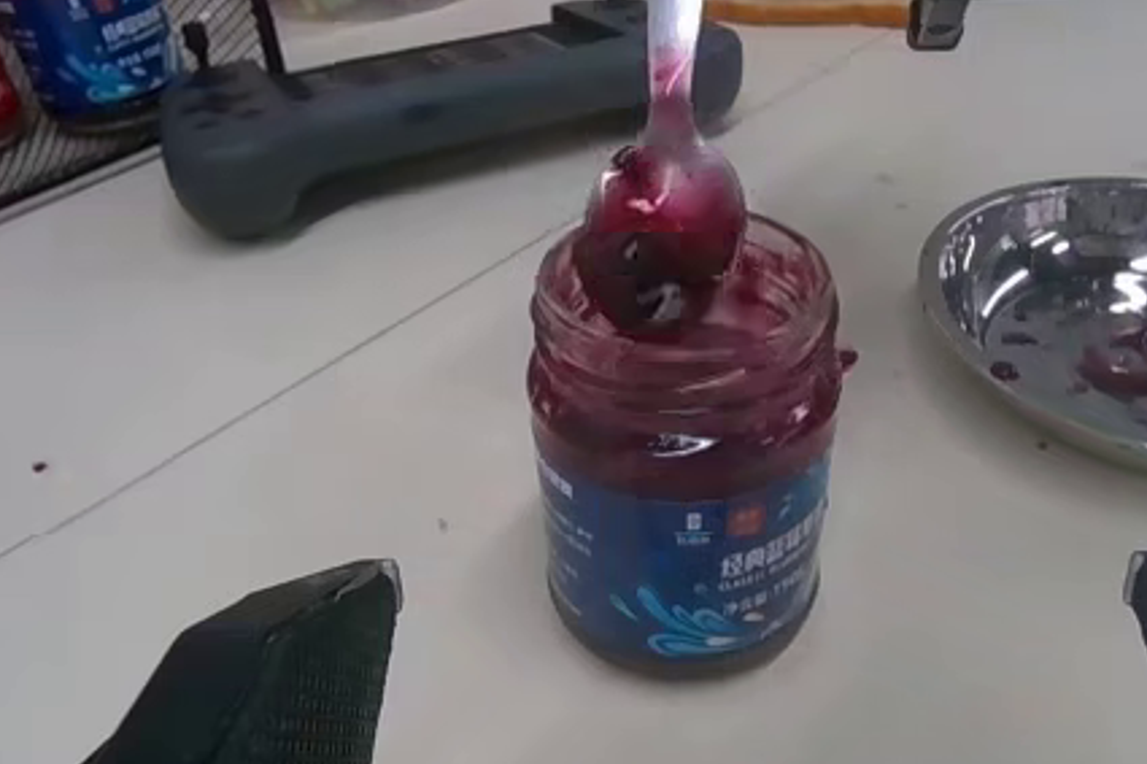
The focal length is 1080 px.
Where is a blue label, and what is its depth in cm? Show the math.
Position in the image: (670, 579)
Endpoints: (550, 561), (815, 556)
Size in pixels = √((815 - 550)² + (561 - 556)²) = 265 px
True size ≈ 5.2 cm
Depth = focal length · true size / size in pixels = 1080 · 5.2 / 265 = 21.2 cm
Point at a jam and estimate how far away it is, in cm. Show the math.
Position in the image: (684, 449)
Endpoints: (540, 459), (833, 436)
Size in pixels = √((833 - 540)² + (459 - 436)²) = 294 px
True size ≈ 5.3 cm
Depth = focal length · true size / size in pixels = 1080 · 5.3 / 294 = 19.5 cm
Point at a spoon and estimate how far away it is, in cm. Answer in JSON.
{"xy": [665, 220], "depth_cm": 17.8}
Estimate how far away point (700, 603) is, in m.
0.202
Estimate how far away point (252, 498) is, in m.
0.267
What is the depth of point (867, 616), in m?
0.239
